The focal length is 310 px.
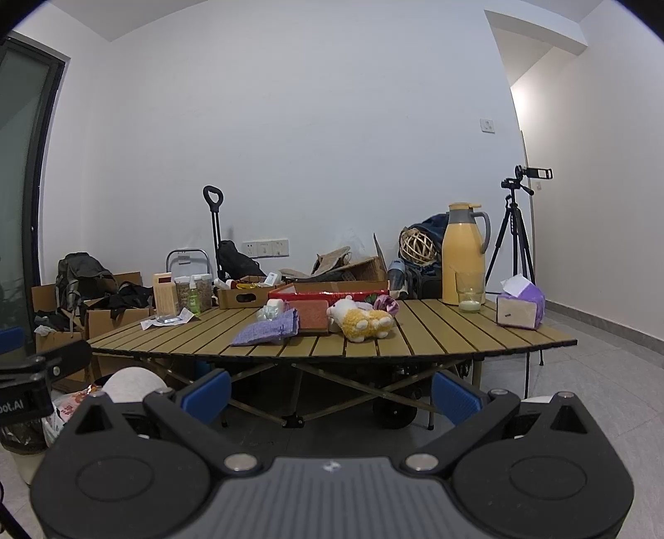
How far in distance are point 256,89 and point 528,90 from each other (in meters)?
2.81

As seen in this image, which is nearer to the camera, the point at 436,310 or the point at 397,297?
the point at 436,310

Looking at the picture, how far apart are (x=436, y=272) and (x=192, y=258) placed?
1301mm

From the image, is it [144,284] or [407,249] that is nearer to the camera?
[407,249]

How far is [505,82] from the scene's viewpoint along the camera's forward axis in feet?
4.35

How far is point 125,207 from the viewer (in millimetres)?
1582

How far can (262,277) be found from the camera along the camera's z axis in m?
1.31

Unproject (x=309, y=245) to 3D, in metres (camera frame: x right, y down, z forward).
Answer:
(-0.121, -0.278, 1.575)

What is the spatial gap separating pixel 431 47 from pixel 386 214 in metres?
1.15

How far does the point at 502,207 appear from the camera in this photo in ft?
4.79

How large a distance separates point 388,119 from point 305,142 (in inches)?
18.33

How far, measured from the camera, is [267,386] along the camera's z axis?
706 millimetres

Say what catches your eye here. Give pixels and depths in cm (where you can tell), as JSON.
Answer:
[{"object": "cardboard box", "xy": [243, 295], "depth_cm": 101.1}, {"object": "slatted wooden table", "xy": [448, 332], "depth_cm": 61.2}, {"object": "glass", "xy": [470, 292]}, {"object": "purple cloth pouch", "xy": [268, 330], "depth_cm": 59.2}, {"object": "tissue box", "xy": [521, 307], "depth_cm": 57.4}, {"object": "red tray", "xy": [328, 295]}]

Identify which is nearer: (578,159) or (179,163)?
(179,163)

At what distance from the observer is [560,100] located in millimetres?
1760

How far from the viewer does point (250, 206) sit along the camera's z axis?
1561mm

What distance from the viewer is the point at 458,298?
0.85 meters

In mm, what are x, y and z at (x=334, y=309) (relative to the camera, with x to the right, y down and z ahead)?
(2, 21, 635)
